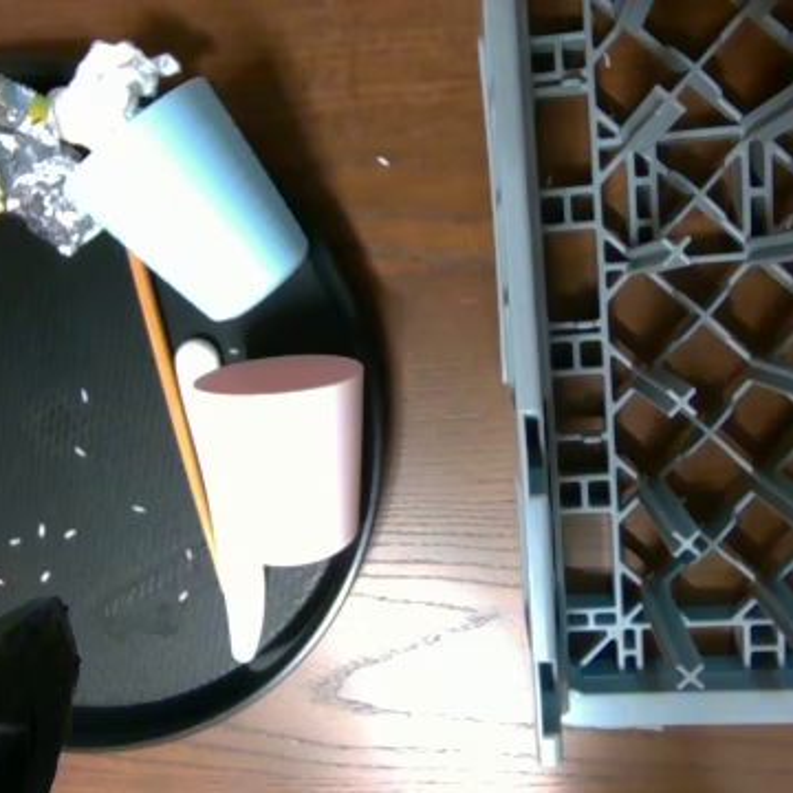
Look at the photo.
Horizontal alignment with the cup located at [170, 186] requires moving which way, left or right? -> left
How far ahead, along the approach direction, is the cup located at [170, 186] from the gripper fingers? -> approximately 23.0cm
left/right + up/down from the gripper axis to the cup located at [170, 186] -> 11.1cm to the left / 2.7cm up
